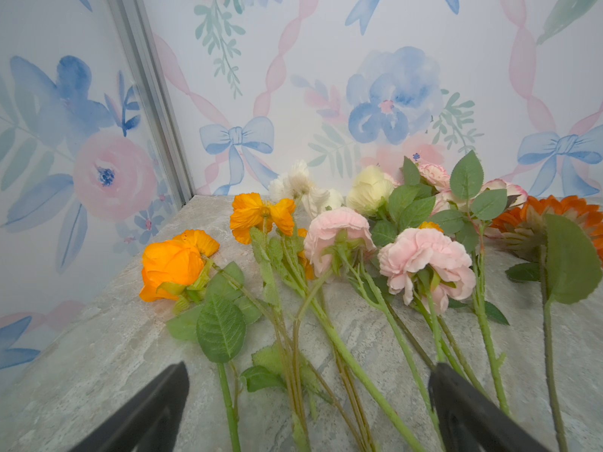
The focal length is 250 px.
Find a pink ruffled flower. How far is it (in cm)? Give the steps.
Location: (340, 219)
Opposite edges: (304, 251), (368, 221)
Span in the image = sqrt((368 - 304)^2 + (251 - 221)^2) = 71 px
Real span: about 7.2 cm
Distance = focal length * real span / span in the image = 250 * 7.2 / 71 = 25.4 cm
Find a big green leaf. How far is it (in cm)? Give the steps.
Location: (574, 262)
Opposite edges: (573, 221), (575, 302)
Span in the image = sqrt((575 - 573)^2 + (302 - 221)^2) = 81 px
Real span: about 6.8 cm
Distance = focal length * real span / span in the image = 250 * 6.8 / 81 = 21.0 cm
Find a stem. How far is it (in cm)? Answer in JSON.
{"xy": [222, 369], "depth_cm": 21.1}
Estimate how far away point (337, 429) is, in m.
0.178
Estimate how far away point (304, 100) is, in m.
0.431
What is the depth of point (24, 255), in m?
0.268
